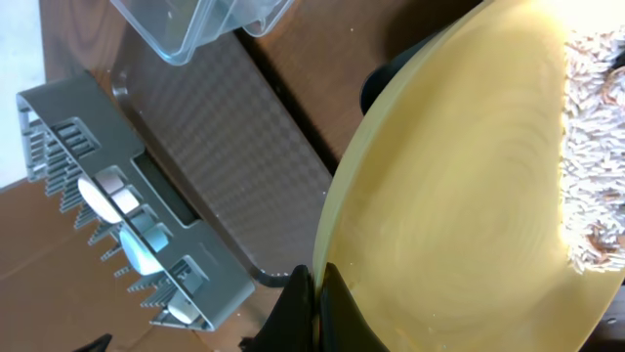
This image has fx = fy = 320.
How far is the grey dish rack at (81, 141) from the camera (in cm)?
49.9
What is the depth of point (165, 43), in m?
0.210
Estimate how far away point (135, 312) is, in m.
1.003
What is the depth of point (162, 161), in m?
0.526
